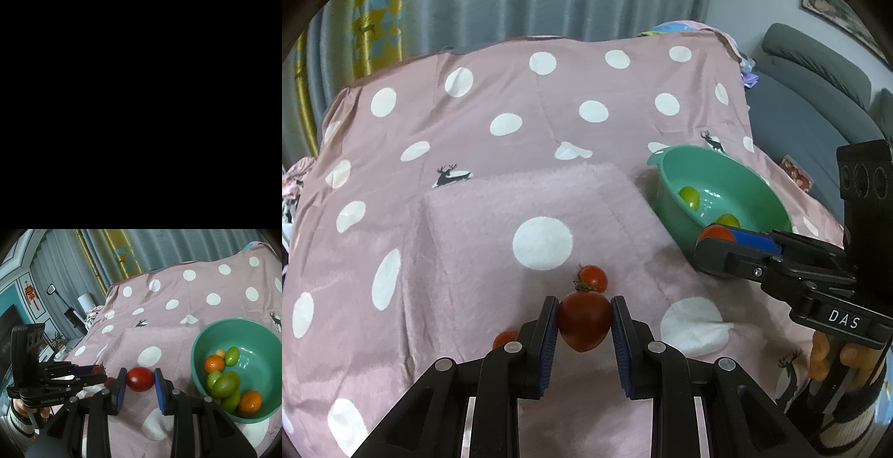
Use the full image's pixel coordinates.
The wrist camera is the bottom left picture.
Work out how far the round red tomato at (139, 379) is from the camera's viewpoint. Its depth is about 10.3 cm.
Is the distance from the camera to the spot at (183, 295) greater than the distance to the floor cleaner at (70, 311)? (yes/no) No
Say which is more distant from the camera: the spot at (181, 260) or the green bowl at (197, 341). The spot at (181, 260) is further away.
